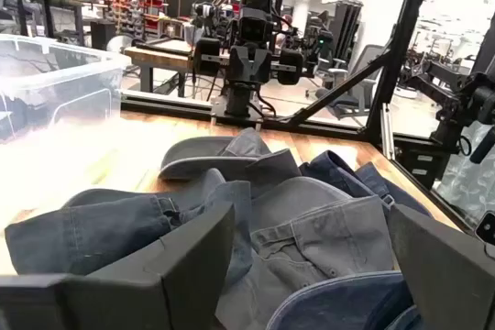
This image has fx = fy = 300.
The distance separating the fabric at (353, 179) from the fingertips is 11.6 inches.
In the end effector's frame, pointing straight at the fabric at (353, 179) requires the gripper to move down.
